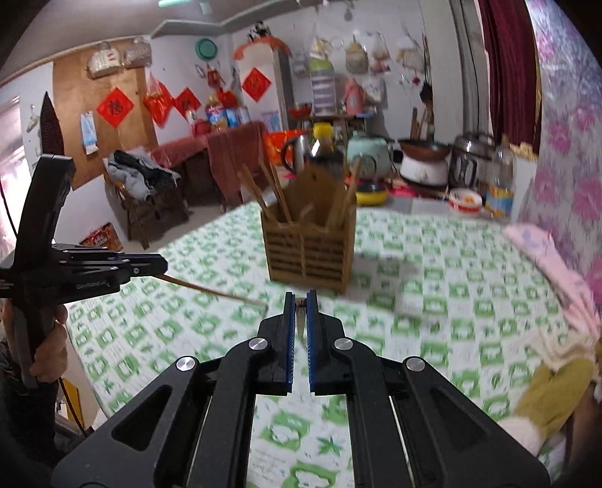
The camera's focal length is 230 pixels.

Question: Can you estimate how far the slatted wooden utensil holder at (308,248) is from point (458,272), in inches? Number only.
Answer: 12.0

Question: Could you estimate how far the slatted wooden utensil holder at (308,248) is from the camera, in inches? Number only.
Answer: 14.3

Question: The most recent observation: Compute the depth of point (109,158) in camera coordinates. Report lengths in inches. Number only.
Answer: 55.6

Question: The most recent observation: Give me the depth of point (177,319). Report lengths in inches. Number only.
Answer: 12.9

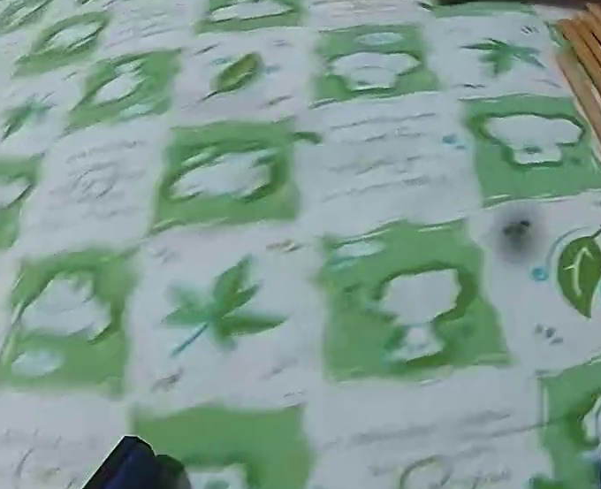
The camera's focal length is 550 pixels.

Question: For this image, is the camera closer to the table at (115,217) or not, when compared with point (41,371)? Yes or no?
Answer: No

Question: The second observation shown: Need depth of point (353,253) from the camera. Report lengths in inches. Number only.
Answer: 5.5

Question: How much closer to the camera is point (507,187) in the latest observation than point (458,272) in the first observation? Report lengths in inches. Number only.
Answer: 9.1

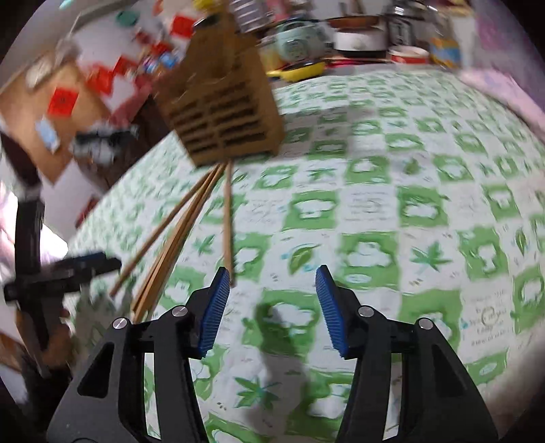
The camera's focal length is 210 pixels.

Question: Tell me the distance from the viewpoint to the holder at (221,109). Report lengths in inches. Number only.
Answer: 8.8

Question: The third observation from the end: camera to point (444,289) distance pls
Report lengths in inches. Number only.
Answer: 13.5

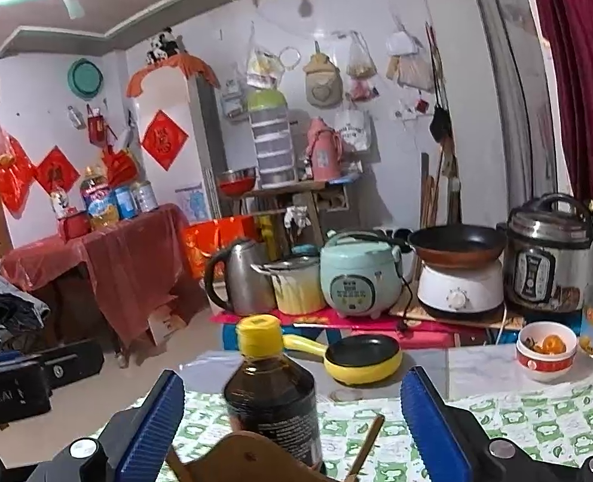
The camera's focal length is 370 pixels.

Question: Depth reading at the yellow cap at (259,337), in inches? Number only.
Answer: 10.2

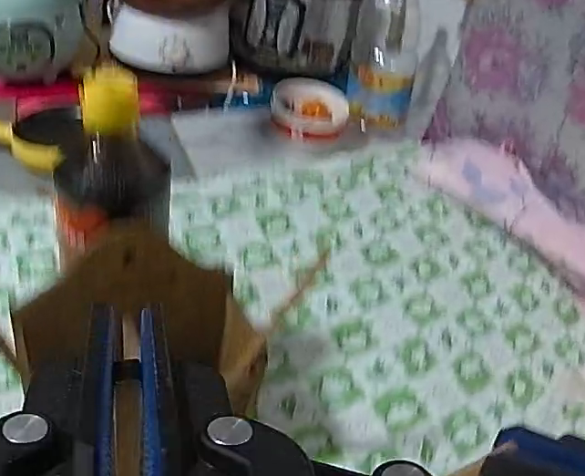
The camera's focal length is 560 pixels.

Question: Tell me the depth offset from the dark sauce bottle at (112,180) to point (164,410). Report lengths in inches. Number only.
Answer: -8.7

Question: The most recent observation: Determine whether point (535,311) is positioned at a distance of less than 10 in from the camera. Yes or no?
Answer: No

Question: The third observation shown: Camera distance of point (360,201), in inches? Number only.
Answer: 6.3

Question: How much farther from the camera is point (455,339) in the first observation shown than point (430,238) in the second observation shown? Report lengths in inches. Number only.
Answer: 4.3

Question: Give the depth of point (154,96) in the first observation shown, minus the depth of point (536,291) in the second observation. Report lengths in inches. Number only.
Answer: 63.7

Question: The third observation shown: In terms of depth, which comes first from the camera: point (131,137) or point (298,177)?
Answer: point (298,177)

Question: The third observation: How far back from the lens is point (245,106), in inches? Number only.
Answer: 8.5

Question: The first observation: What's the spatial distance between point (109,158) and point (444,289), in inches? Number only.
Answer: 92.4

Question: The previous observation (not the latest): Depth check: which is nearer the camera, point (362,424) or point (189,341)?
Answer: point (362,424)

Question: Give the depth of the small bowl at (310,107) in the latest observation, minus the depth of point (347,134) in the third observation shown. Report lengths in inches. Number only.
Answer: 23.7

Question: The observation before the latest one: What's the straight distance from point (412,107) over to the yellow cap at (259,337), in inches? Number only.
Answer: 88.4

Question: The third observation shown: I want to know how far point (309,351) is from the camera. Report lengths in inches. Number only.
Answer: 3.9

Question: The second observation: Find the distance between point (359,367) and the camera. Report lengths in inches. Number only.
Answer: 4.8

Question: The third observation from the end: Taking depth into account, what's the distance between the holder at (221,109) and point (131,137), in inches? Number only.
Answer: 69.9

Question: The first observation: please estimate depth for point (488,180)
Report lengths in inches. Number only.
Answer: 27.1

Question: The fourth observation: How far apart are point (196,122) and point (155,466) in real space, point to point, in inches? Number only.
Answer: 98.9

